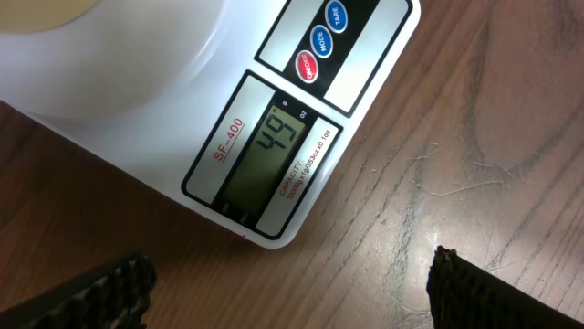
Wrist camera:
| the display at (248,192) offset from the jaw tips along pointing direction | 6 centimetres |
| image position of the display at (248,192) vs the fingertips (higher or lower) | higher |
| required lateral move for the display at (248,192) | left |
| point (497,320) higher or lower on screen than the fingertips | lower |
